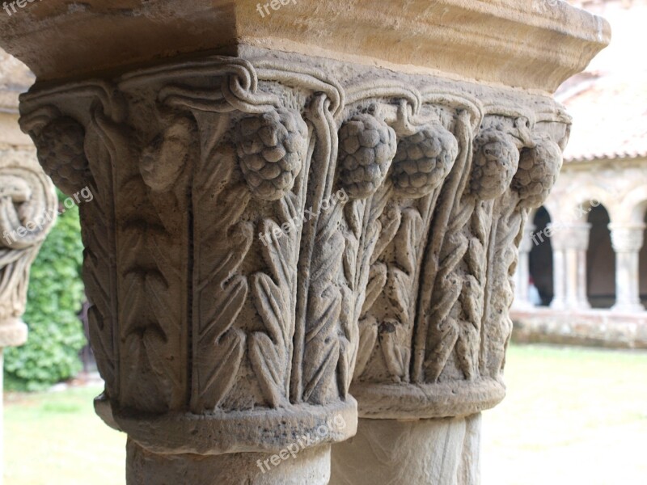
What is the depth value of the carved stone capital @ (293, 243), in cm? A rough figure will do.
148 centimeters
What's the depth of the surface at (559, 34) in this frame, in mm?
1717 millimeters
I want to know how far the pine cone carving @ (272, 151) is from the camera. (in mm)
1412 millimeters
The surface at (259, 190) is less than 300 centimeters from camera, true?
Yes
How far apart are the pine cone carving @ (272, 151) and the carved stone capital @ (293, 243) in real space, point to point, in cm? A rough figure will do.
13 centimeters
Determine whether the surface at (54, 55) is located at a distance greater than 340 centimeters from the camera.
No
